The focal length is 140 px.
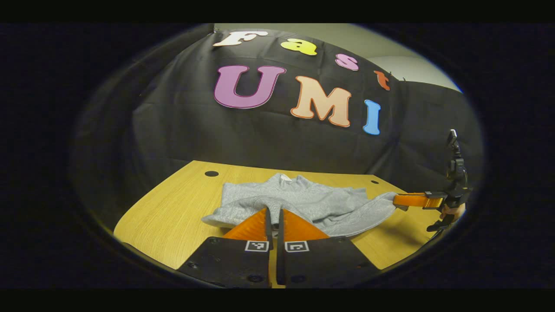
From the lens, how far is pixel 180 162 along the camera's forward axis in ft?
1.795

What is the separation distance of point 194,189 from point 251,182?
0.210 m

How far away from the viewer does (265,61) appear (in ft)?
1.552

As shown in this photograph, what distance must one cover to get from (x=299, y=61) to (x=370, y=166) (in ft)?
2.787

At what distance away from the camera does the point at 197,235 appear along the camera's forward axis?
185mm

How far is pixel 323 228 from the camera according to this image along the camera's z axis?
10.22 inches

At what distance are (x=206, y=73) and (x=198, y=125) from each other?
271mm

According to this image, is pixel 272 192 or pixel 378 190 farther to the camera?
pixel 378 190

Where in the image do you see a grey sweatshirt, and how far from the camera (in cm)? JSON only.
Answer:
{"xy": [312, 201], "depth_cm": 39.2}

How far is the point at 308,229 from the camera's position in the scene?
0.307 ft

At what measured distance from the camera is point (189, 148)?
21.30 inches

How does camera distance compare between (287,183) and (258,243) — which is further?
(287,183)

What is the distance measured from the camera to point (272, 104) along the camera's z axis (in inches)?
21.65

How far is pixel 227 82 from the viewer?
0.471 m

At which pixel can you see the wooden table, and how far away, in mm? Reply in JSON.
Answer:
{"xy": [173, 203], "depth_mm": 251}

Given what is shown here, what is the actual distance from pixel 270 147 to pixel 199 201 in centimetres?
40.4

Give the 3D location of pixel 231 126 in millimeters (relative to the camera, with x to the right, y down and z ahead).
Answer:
(-195, -155, 551)

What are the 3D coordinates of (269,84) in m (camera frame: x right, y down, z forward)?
(-0.036, -0.364, 0.514)

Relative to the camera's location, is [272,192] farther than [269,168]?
No
